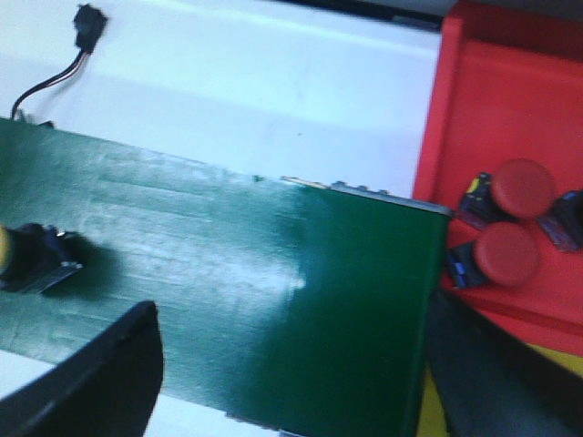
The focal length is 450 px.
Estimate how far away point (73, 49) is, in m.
0.40
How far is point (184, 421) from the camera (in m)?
0.33
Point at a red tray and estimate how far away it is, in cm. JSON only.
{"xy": [506, 102], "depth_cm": 36.8}
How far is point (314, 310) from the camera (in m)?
0.28
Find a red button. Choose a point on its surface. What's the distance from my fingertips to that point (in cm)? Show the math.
Where the fingertips would meet: at (300, 330), depth ≈ 11.7 cm
Red button: at (505, 249), depth ≈ 26.8 cm
Forward = object depth − fingertip depth = 26.8 − 11.7 = 15.1 cm
Right of the fingertips ≈ 12.5 cm
Down from the fingertips ≈ -0.7 cm
Straight-line distance = √(forward² + right² + down²) = √(15.1² + 12.5² + (-0.7)²) = 19.6 cm
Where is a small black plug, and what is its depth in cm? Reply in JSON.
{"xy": [89, 22], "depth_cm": 39.4}
